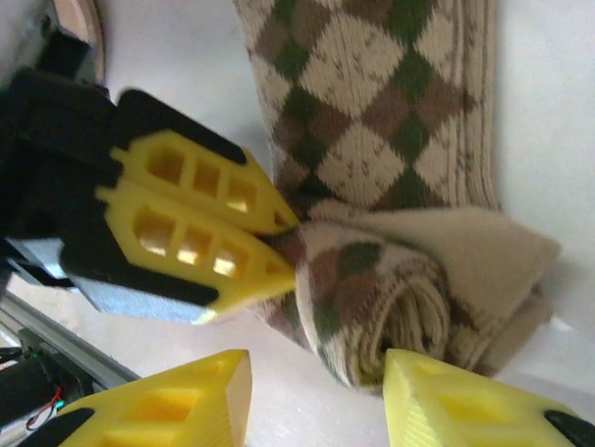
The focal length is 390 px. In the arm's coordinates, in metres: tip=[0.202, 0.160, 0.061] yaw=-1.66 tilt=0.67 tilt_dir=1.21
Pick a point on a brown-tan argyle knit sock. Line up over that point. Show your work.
Brown-tan argyle knit sock: at (376, 83)
Where the gripper would land: (321, 365)
Gap right in the image ≈ -0.010 m (measured in the arm's xy plane; from this camera angle, the point appears right of the landing spot)
Gap up in the image ≈ 0.068 m
Image right, in the arm's axes = (cos(yaw), sin(yaw)) = (cos(-1.66), sin(-1.66)) = (-0.089, -0.996)
Image up, in the arm's axes = (-sin(yaw), cos(yaw)) = (0.996, -0.089)
Move = gap right * image right + gap up * image up = -0.010 * (-0.089, -0.996) + 0.068 * (0.996, -0.089) = (0.069, 0.004) m
Target = tip + move = (0.202, 0.160) + (0.069, 0.004) = (0.271, 0.164) m
Distance to move = sqrt(0.069^2 + 0.004^2) = 0.069 m
Lined up already (within 0.02 m)? 0.069 >= 0.02, so no
